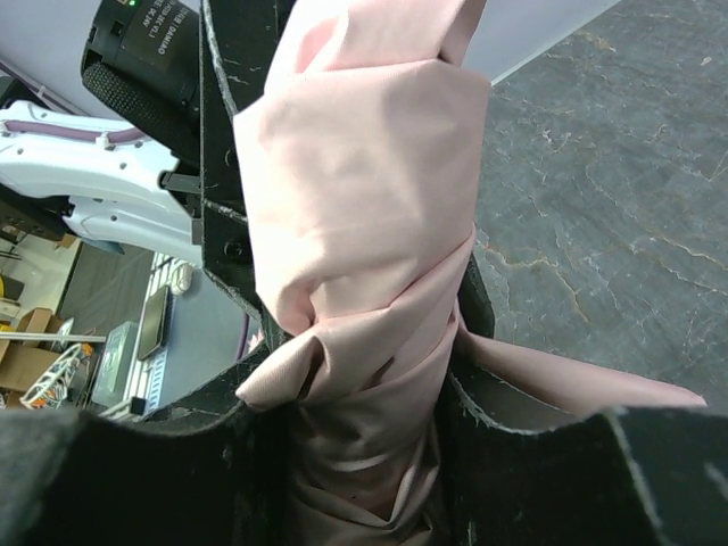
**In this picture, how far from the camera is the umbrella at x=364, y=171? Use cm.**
About 8.1 centimetres.

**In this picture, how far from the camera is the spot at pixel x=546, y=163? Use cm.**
About 47.8 centimetres.

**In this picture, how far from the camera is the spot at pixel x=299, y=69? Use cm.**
About 8.4 centimetres.

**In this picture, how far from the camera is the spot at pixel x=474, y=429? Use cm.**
About 6.1 centimetres.

